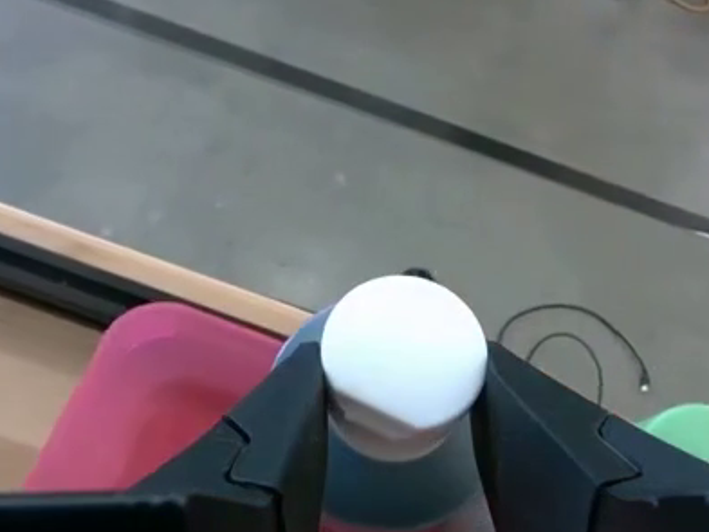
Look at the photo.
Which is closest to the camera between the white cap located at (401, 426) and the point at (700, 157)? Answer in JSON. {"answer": "white cap located at (401, 426)"}
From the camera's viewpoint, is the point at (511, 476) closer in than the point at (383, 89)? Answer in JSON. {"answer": true}
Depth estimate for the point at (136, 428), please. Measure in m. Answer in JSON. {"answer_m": 0.23}
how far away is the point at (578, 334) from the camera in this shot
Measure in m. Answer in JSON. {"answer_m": 1.33}
